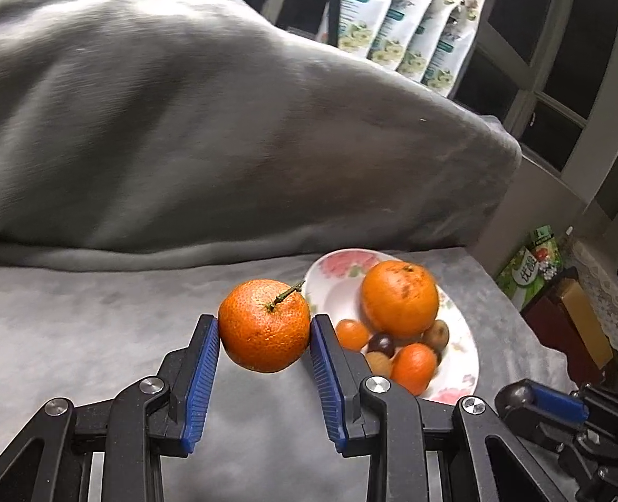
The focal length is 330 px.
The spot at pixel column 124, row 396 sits 67 mm from the camera.
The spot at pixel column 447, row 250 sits 456 mm from the camera.
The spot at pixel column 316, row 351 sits 106 mm from the camera.
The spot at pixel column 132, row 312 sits 204 mm from the camera.
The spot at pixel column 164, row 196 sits 217 mm from the camera.
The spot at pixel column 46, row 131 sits 133 mm from the camera.
